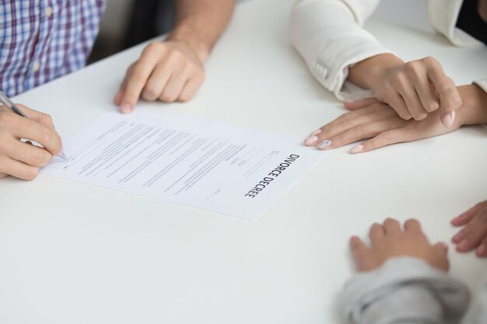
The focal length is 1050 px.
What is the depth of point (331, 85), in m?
1.374
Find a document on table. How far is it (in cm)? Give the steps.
Position in the image: (186, 161)
Edges: (64, 149), (305, 172)
Size in the image = sqrt((305 - 64)**2 + (172 - 149)**2) = 242 px
Physical size ~ 28.5 cm
Distance from the camera = focal length * physical size / size in the image = 1050 * 28.5 / 242 = 123.7 cm
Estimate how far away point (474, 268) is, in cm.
104.2
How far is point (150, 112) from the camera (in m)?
1.373
